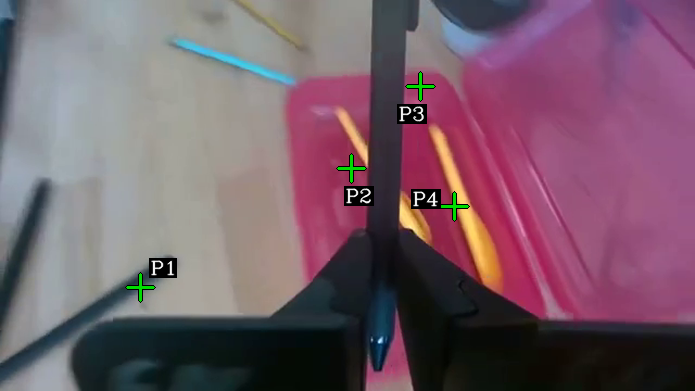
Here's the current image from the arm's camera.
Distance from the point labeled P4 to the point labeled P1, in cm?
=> Estimated: 25.1 cm.
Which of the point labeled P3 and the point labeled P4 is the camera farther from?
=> The point labeled P3 is the farther one.
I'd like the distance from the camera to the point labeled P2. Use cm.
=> Somewhere near 30.6 cm.
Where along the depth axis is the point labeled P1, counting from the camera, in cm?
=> Estimated at 26.1 cm.
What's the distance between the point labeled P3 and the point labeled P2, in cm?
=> Estimated: 10.7 cm.
